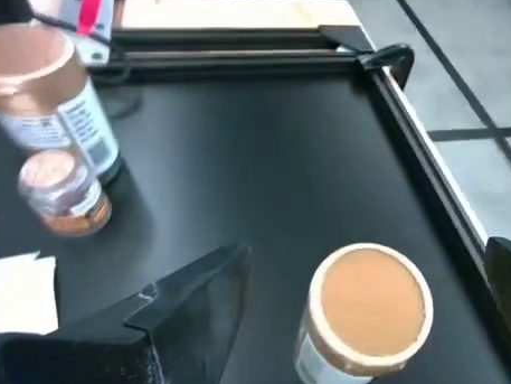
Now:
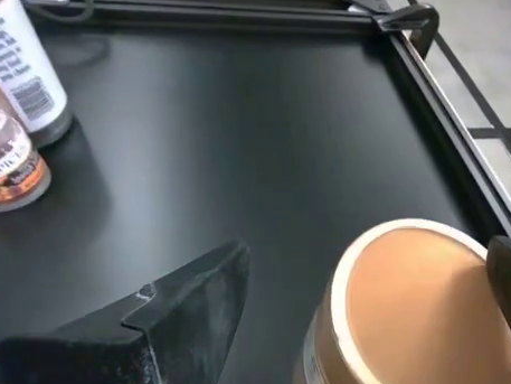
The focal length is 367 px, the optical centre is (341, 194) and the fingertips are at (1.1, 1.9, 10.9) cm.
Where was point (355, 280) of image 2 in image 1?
[326, 284]
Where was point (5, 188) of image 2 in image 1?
[85, 220]
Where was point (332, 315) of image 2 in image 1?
[312, 314]
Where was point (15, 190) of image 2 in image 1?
[91, 221]
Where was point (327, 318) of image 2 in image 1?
[309, 317]
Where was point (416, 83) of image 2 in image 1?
[393, 115]
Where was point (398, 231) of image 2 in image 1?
[359, 251]
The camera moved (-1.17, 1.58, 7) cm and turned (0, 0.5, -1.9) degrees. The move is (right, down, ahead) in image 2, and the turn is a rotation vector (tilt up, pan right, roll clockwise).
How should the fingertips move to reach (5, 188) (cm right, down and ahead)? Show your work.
Match in image 1: (85, 220)
Lens distortion: small
Without the rotation = (85, 220) rotated by (0, -0.5, 1.9) degrees = (79, 212)
Shift in x = 79 − 5 = 74 px
Pixels from centre = 79 − 341 = -262 px
Depth = (focal length × move right − pixels from centre × move ahead) ÷ shift = (367 × (-1.17) − (-262) × 7) ÷ 74 = (-429.39 − (-1834)) ÷ 74 = 1404.61 ÷ 74 = 19.0 cm
Right of the camera ≈ -17.6 cm
Down from the camera ≈ -0.3 cm
From the fingertips = (right, down, depth) − fingertips = (-17.6, -0.3, 19.0) − (1.1, 1.9, 10.9) = (-18.7, -2.2, 8.1) cm
Would closing now pinch that exact spot? no
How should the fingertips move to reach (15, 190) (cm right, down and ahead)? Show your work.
Match in image 1: (91, 221)
Lens distortion: small
Without the rotation = (91, 221) rotated by (0, -0.5, 1.9) degrees = (86, 213)
Shift in x = 86 − 15 = 71 px
Pixels from centre = 86 − 341 = -255 px
Depth = (focal length × move right − pixels from centre × move ahead) ÷ shift = (367 × (-1.17) − (-255) × 7) ÷ 71 = (-429.39 − (-1785)) ÷ 71 = 1355.61 ÷ 71 = 19.1 cm
Right of the camera ≈ -17.2 cm
Down from the camera ≈ -0.2 cm
From the fingertips = (right, down, depth) − fingertips = (-17.2, -0.2, 19.1) − (1.1, 1.9, 10.9) = (-18.3, -2.1, 8.2) cm
Would closing now pinch that exact spot? no
